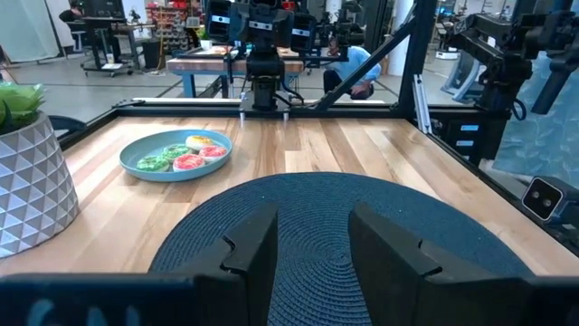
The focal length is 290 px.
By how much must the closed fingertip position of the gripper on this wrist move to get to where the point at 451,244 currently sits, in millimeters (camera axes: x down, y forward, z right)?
(71, 222, 173)

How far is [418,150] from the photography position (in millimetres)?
583

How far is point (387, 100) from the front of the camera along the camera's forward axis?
3.148 m

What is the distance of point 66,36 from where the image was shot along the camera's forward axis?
187.85 inches

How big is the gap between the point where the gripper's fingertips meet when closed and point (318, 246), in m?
0.229

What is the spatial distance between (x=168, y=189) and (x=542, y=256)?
1.555 ft

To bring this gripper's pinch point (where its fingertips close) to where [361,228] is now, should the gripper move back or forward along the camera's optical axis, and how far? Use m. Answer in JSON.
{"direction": "back", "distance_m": 0.019}

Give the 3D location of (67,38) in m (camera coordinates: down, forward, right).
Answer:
(-2.104, 4.785, -3.703)

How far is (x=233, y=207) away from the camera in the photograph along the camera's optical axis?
0.391 m

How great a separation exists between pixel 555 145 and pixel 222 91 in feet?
8.618

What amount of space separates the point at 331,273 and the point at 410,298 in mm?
241

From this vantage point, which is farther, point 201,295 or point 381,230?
point 381,230

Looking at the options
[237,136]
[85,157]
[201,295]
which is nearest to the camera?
[201,295]

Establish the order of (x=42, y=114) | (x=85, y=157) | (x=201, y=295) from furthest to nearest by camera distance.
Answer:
1. (x=85, y=157)
2. (x=42, y=114)
3. (x=201, y=295)

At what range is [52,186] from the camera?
0.321 m

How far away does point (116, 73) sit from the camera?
15.536 feet

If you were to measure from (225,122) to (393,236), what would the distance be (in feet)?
2.214

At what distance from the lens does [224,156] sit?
49.2 cm

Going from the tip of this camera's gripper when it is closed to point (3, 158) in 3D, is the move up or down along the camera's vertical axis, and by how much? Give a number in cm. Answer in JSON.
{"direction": "up", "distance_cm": 2.6}

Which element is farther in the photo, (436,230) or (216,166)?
(216,166)

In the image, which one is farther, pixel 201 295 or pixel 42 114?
pixel 42 114

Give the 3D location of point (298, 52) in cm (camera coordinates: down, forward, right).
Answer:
(-21.1, 54.1, 1.4)

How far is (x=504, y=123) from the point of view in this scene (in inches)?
31.46

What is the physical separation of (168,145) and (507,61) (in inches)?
32.58

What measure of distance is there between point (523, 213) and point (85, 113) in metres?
3.736

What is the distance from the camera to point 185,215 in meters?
0.376

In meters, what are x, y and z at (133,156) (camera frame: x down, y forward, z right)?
(-0.017, 0.502, -0.272)
